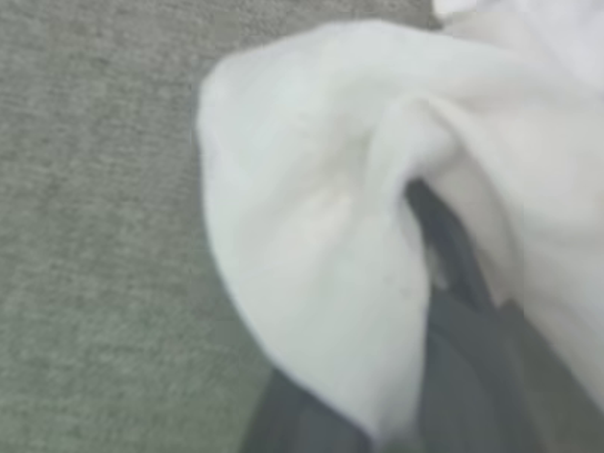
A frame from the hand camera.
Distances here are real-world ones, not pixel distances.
**Please estimate how far pixel (x=74, y=323) lies from pixel (x=266, y=25).**
57 millimeters

**How far is pixel (x=172, y=176) away from pixel (x=195, y=287)?**
18 millimeters

**Estimate the distance from the camera to pixel (x=67, y=82).**
122 millimeters

